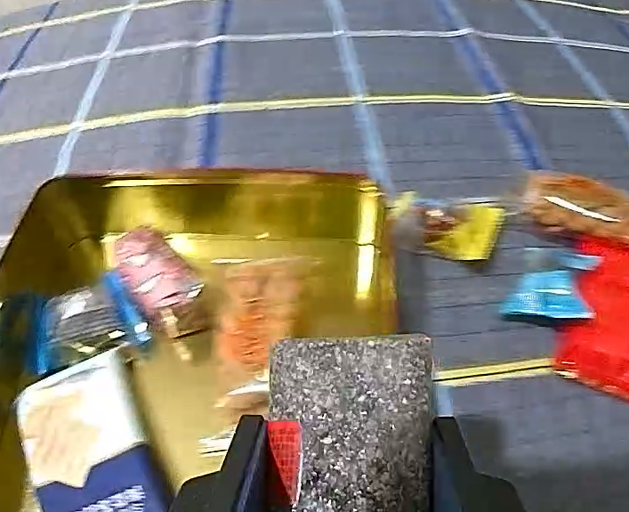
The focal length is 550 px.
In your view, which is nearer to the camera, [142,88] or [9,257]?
[9,257]

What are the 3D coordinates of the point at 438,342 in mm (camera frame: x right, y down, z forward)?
(57, 40, 248)

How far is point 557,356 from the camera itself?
234 millimetres

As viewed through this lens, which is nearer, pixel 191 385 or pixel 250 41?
pixel 191 385

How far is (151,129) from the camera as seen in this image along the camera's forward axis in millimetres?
360

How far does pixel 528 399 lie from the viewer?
22.8 centimetres

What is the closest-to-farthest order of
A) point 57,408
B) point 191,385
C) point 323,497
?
point 323,497 → point 57,408 → point 191,385

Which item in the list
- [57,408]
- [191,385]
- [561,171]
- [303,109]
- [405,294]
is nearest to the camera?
[57,408]

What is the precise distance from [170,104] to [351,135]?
0.136 m

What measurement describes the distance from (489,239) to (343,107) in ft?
0.510

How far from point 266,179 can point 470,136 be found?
6.46 inches

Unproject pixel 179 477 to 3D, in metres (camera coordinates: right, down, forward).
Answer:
(-0.057, 0.090, 0.207)

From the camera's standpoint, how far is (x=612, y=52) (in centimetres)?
45.2

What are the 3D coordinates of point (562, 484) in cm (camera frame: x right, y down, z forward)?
(10.4, 9.6, 20.0)

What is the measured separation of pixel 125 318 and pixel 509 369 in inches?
7.02

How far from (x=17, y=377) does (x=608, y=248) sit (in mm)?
310

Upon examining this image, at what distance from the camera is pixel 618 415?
0.219 metres

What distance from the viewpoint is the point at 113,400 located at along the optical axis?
212 mm

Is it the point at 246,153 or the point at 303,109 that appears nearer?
the point at 246,153

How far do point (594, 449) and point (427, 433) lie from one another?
154 millimetres

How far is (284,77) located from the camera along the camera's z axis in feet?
1.312

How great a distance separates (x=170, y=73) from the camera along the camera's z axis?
1.344 feet

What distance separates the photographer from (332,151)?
339mm
